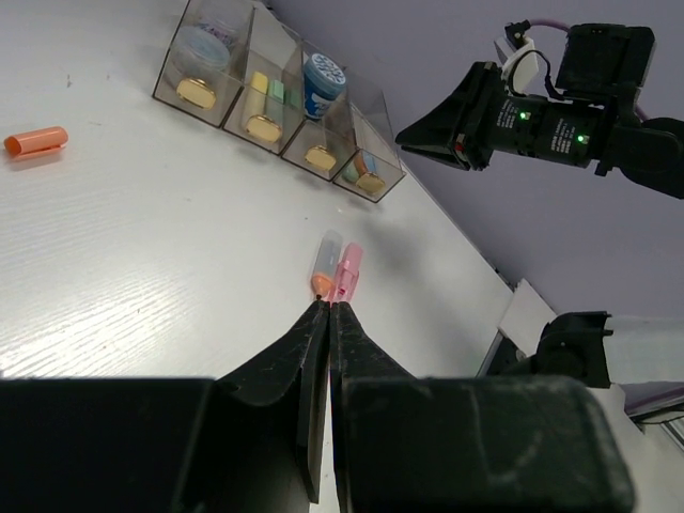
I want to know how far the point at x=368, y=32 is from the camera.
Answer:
Roughly 74.1 cm.
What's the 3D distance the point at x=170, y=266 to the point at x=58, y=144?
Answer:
Roughly 13.2 cm.
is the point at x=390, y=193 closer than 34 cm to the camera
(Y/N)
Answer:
N.
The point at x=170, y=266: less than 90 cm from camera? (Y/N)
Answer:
Y.
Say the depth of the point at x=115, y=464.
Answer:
Roughly 3.1 cm.
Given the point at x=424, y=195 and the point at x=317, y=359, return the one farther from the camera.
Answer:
The point at x=424, y=195.
